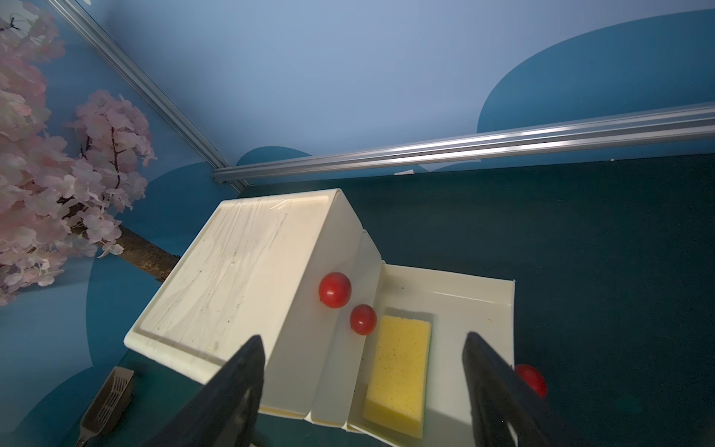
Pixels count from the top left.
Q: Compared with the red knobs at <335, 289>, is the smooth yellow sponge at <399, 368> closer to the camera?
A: No.
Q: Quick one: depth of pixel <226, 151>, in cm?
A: 80.3 cm.
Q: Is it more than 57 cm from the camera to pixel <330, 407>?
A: No.
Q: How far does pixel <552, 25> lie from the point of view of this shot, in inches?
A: 12.6 in.
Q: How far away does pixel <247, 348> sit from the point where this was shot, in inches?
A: 3.4 in.
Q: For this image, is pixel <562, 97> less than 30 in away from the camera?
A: Yes.
